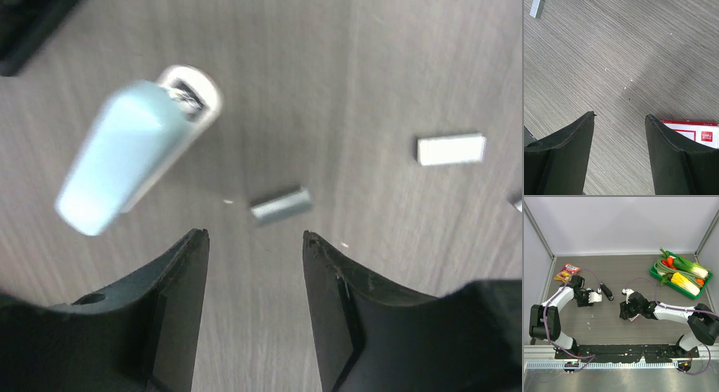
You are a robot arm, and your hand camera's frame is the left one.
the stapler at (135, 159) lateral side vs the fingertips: left
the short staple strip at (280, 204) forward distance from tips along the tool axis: 3.3 cm
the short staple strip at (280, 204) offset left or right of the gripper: right 1.5 cm
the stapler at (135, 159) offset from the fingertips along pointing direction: 1.1 cm
